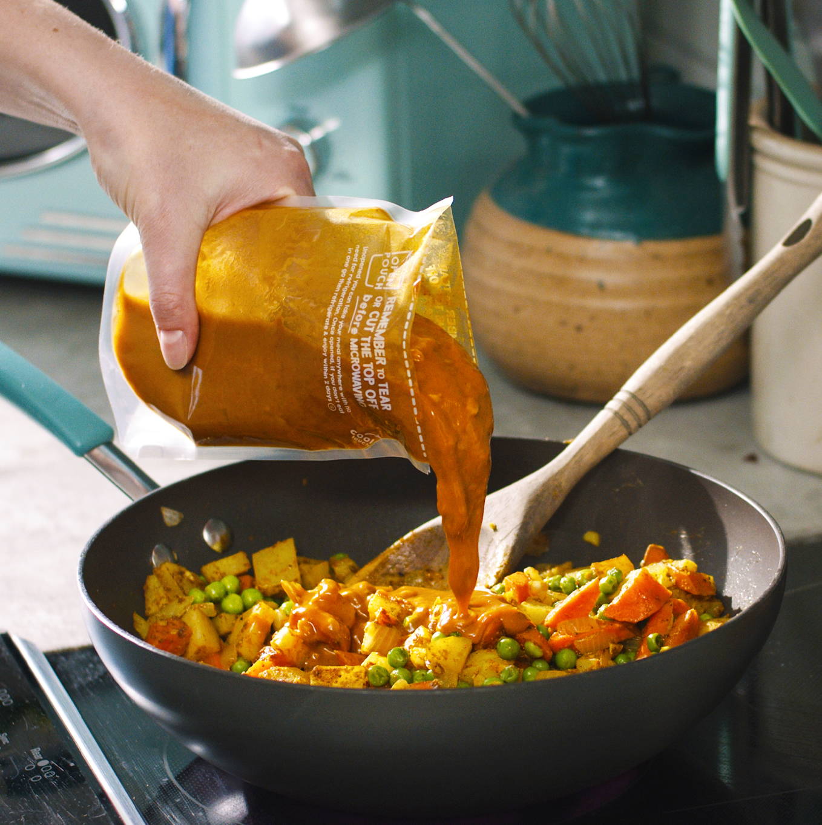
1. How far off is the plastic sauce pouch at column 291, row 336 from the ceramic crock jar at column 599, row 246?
about 19.8 inches
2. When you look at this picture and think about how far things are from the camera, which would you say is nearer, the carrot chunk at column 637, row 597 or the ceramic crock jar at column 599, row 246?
the carrot chunk
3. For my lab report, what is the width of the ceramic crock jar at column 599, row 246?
about 8.1 inches
